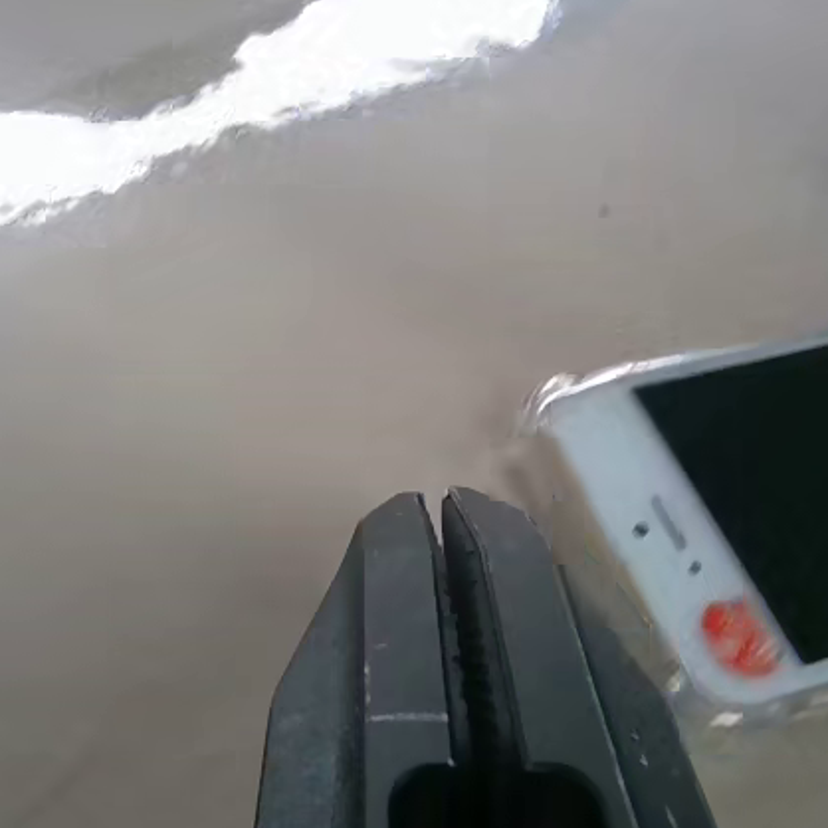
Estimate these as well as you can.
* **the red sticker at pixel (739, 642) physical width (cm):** 1.2
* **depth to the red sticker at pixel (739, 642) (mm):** 113
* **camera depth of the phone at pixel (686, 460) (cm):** 13.1
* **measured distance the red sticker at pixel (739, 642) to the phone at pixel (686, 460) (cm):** 3.2
